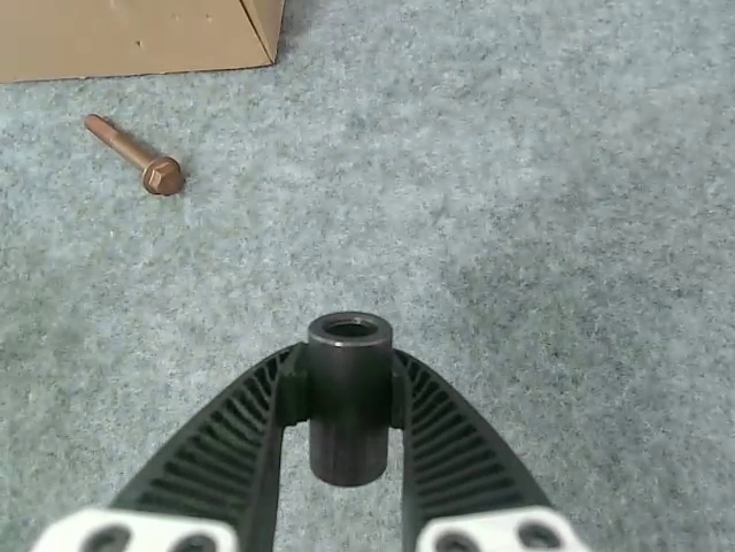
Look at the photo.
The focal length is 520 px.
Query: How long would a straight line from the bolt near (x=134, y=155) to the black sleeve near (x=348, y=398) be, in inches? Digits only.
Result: 8.3
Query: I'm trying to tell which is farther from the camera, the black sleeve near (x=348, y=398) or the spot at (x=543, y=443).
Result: spot at (x=543, y=443)
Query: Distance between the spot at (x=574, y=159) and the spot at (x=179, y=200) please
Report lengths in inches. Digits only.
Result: 7.7
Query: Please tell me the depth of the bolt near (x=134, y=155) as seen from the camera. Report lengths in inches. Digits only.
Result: 10.5
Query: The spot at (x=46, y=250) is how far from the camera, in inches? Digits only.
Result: 10.6
